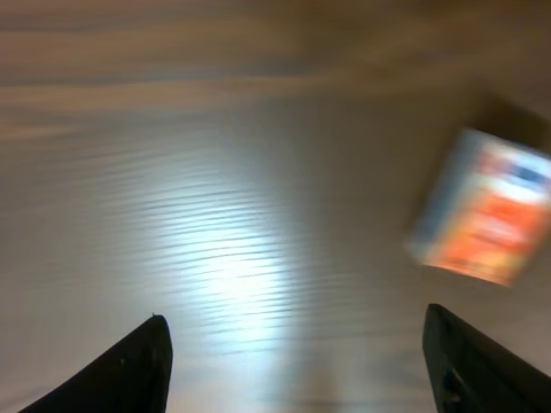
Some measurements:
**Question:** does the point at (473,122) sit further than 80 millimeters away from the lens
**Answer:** Yep

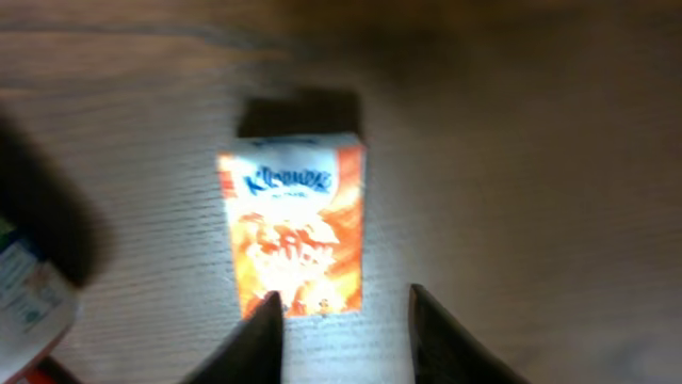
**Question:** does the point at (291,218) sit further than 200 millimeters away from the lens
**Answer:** Nope

